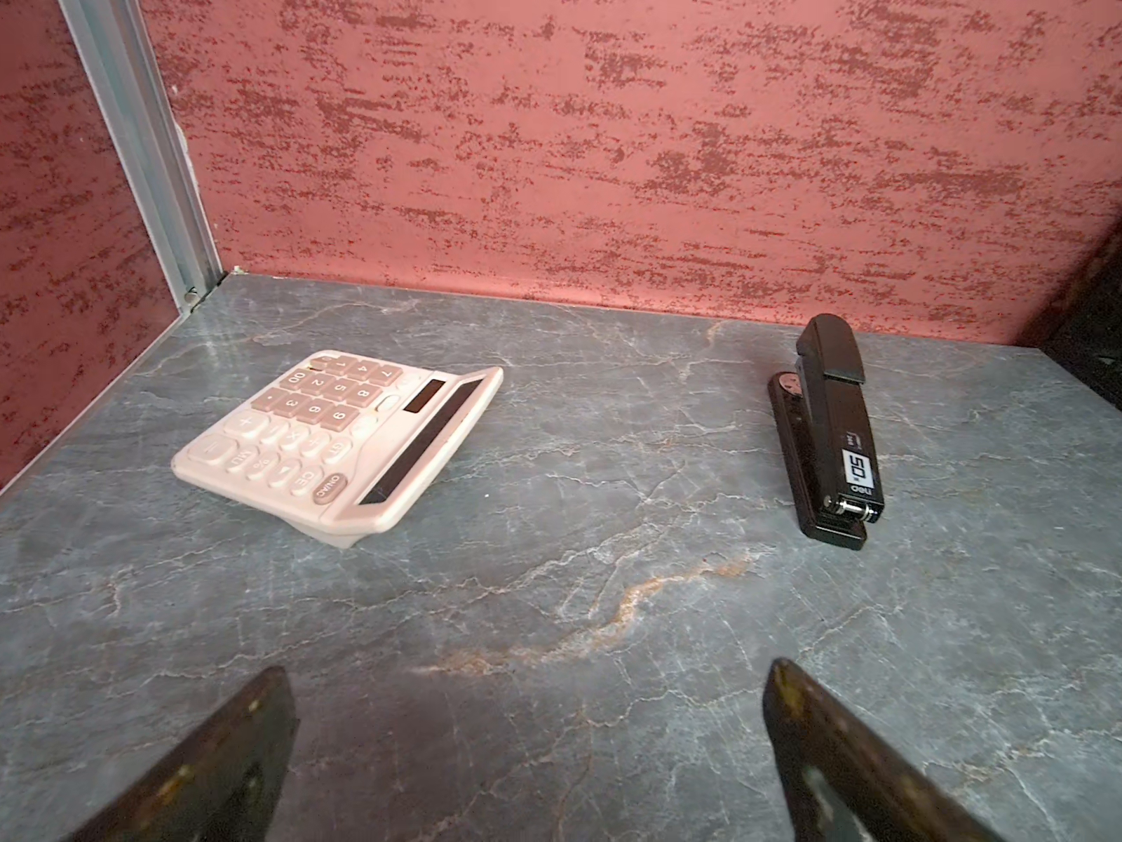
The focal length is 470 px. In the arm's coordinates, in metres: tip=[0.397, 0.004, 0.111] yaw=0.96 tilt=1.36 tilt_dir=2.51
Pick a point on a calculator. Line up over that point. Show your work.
Calculator: pixel (340, 437)
Going straight down, the gripper lands at: (497, 830)
Gap right in the picture ~ -0.092 m
Gap up in the picture ~ 0.145 m
Picture right, in the arm's axes = (cos(yaw), sin(yaw)) = (cos(0.96), sin(0.96)) = (0.574, 0.819)
Picture up, in the arm's axes = (-sin(yaw), cos(yaw)) = (-0.819, 0.574)
Move = gap right * picture right + gap up * picture up = -0.092 * (0.574, 0.819) + 0.145 * (-0.819, 0.574) = (-0.172, 0.008) m
Target = tip + move = (0.397, 0.004) + (-0.172, 0.008) = (0.225, 0.012) m
Distance to move = sqrt((-0.172)**2 + 0.008**2) = 0.172 m
Lined up already (within 0.02 m)? 0.172 >= 0.02, so no
